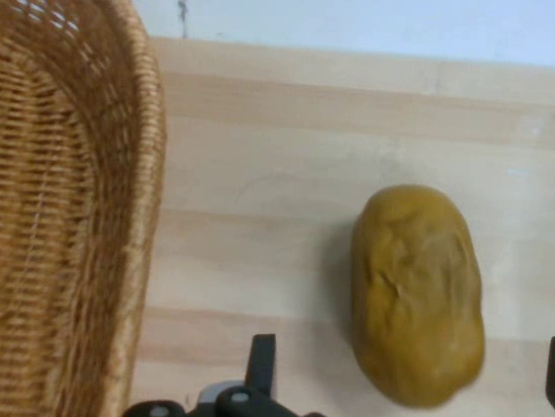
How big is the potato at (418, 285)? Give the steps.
True size ≈ 8.9 cm
Opposite edges: (418, 186), (418, 406)
Apparent size = 406 - 186 = 220 px
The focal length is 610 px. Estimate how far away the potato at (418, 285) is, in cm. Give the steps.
Distance from the camera = focal length * true size / apparent size = 610 * 8.9 / 220 = 24.7 cm
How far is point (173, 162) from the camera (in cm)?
30.6
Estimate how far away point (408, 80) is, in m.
0.322
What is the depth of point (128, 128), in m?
0.279
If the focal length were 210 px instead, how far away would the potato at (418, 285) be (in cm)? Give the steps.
Distance from the camera = focal length * true size / apparent size = 210 * 8.9 / 220 = 8.5 cm
